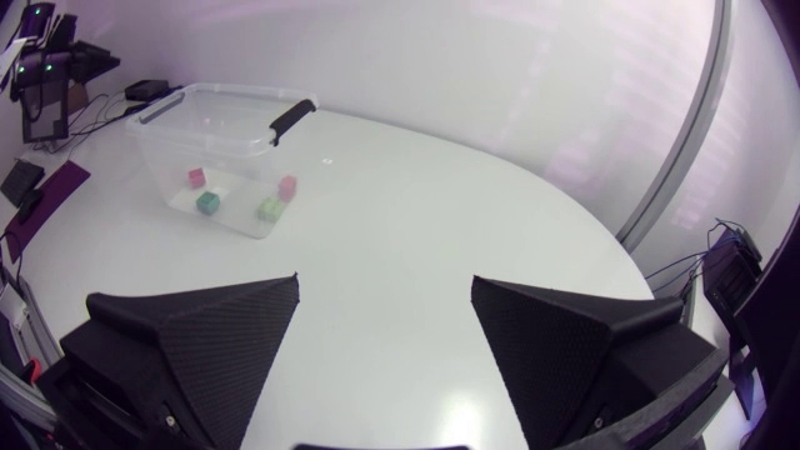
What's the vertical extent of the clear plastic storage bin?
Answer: ~18.1 cm.
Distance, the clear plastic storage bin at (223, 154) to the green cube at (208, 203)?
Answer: ~15.2 cm.
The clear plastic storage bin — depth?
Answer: ~27.3 cm.
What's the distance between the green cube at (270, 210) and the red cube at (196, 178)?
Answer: ~12.8 cm.
